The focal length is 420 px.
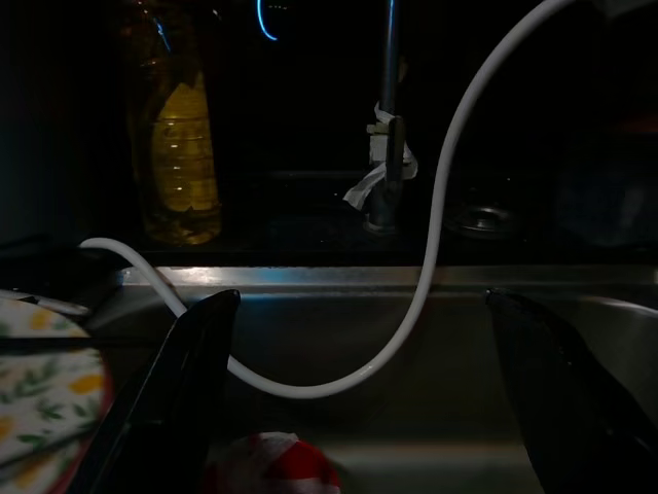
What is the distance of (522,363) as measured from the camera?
89mm

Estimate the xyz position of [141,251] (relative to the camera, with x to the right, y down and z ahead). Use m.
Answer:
(-0.176, 0.009, 0.391)

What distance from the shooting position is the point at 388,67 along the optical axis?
0.356 m

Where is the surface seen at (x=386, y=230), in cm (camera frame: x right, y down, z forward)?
(5.8, -1.2, 41.2)

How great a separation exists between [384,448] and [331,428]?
5.7 centimetres

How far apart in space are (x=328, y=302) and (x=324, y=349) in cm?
5.0

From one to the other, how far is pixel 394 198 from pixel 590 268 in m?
0.195

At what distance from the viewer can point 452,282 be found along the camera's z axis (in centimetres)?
37.6

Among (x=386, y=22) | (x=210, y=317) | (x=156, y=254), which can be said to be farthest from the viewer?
(x=156, y=254)

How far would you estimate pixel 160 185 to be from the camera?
40.0 cm

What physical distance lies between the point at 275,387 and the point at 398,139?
0.778 ft

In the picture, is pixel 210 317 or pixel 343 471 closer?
pixel 210 317

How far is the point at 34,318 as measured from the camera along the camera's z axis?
0.804ft

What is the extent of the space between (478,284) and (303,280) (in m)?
0.160

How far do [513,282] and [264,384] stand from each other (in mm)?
242

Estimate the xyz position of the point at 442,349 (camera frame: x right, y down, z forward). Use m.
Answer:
(0.107, 0.099, 0.383)

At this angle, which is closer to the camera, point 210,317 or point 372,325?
point 210,317

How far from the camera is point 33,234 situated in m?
0.361

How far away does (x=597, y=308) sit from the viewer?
1.176 ft

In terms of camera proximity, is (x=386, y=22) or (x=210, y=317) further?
(x=386, y=22)

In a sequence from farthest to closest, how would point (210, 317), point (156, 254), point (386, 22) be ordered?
point (156, 254)
point (386, 22)
point (210, 317)

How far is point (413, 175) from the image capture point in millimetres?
359

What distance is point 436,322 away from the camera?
376 mm
